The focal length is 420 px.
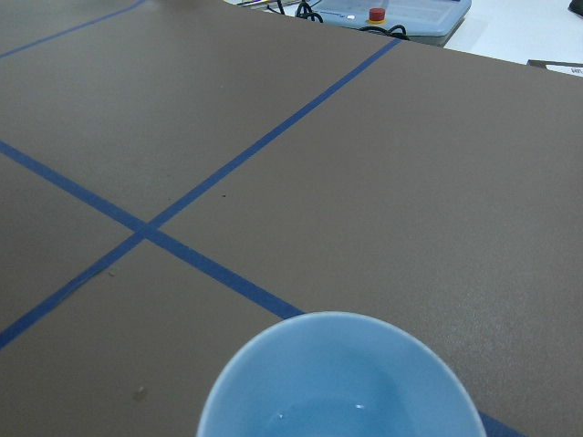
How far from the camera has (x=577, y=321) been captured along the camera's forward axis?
0.225m

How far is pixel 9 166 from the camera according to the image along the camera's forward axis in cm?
34.7

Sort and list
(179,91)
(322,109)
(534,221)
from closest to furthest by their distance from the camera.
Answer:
(534,221) → (322,109) → (179,91)

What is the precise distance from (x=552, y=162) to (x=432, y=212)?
118 mm

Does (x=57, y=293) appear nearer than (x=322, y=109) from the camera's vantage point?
Yes

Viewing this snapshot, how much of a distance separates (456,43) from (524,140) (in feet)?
1.521

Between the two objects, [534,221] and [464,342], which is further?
[534,221]

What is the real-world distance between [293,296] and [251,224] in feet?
0.217

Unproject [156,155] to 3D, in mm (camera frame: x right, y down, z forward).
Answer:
(-113, -53, 352)

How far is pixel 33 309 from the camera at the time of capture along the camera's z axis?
0.799ft

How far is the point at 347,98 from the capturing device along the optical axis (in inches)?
16.17

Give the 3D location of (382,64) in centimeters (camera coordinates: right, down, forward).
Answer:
(10.0, -17.0, 46.3)

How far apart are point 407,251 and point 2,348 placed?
0.237 metres

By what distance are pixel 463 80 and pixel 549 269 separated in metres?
0.248

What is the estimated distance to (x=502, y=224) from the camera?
0.279 m

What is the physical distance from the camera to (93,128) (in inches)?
15.25

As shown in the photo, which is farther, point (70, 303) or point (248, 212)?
point (248, 212)

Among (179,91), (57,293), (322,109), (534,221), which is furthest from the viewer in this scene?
(179,91)

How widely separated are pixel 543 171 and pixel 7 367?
0.372 meters

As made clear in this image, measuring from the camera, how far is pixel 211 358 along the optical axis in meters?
0.217

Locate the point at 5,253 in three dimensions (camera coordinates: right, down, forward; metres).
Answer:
(-0.189, 0.023, 0.276)

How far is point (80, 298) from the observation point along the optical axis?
248 millimetres

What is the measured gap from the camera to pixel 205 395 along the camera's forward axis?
0.203 m
